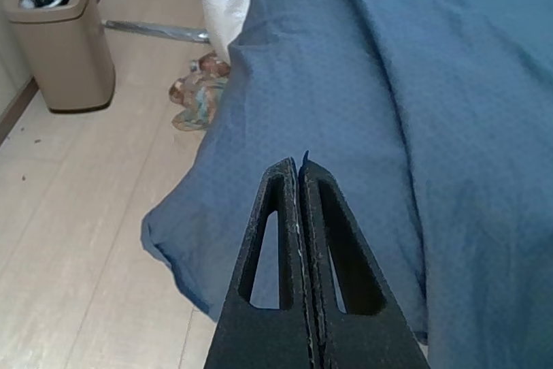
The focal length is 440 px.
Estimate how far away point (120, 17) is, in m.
1.599
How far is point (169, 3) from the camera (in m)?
1.660
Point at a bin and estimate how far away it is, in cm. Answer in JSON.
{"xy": [59, 41], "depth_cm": 109.7}
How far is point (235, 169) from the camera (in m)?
0.345
